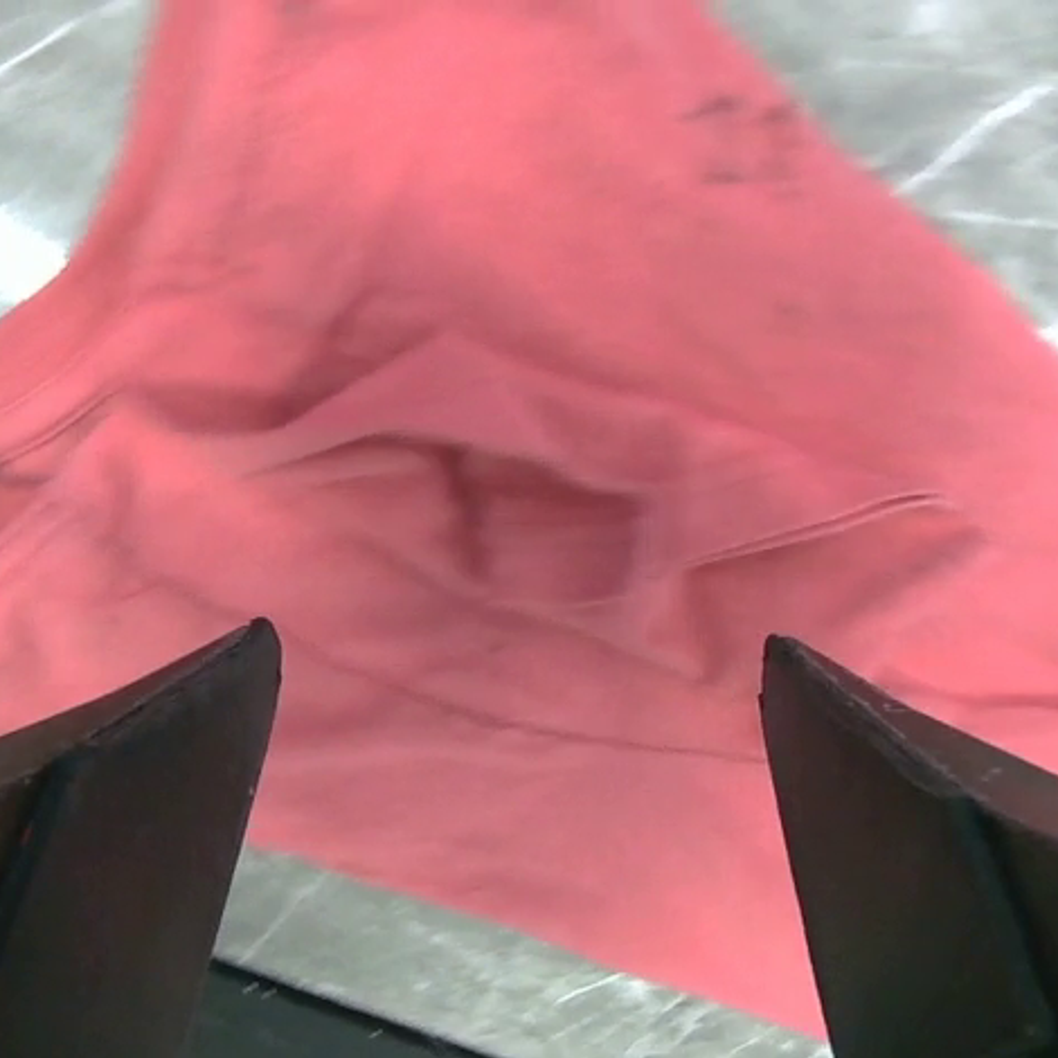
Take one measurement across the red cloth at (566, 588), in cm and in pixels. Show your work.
True size ≈ 25.7 cm
Opposite edges: (467, 910), (734, 45)
Size in pixels = √((734 - 467)² + (910 - 45)²) = 905 px
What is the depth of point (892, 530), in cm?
26.3
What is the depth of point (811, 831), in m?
0.119
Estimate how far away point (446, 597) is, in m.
0.242
